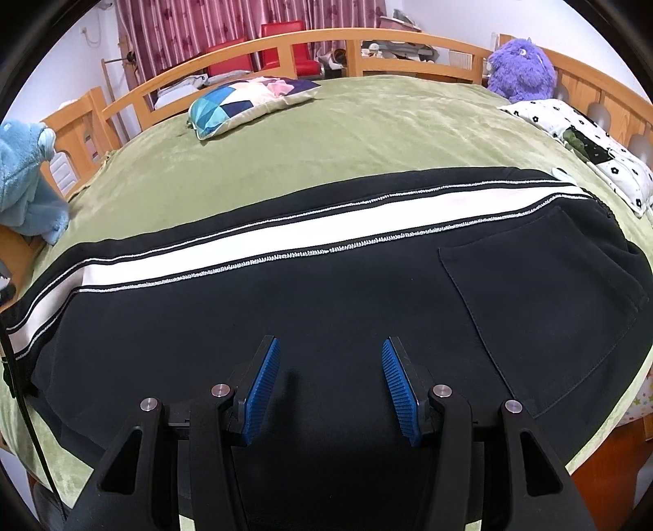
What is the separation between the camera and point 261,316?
0.565 feet

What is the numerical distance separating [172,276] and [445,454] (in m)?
0.237

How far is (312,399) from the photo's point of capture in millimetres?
134

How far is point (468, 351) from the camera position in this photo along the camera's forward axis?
138 mm

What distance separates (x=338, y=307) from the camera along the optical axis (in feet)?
0.558

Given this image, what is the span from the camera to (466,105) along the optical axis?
57.9cm

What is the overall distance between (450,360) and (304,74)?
185.3cm

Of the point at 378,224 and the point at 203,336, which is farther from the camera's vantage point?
the point at 378,224

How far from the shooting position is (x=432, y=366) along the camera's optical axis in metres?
0.137

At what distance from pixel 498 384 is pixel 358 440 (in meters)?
0.091

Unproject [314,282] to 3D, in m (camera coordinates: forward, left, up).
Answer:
(0.186, 0.012, -0.002)

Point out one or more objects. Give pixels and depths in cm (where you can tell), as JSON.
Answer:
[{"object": "light blue plush", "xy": [24, 179]}, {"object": "purple plush toy", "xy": [520, 69]}, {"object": "patchwork pillow", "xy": [245, 102], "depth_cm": 47.1}, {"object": "flowered pillow", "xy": [591, 143]}, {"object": "green bed cover", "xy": [326, 134], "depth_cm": 40.1}]

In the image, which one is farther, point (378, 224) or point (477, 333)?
point (378, 224)

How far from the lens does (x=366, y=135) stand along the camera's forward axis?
39.0cm

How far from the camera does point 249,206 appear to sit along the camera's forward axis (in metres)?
0.238

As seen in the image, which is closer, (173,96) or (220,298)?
(220,298)

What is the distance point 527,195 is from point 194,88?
2034 millimetres

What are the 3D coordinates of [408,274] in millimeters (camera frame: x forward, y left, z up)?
(181, -57, 4)
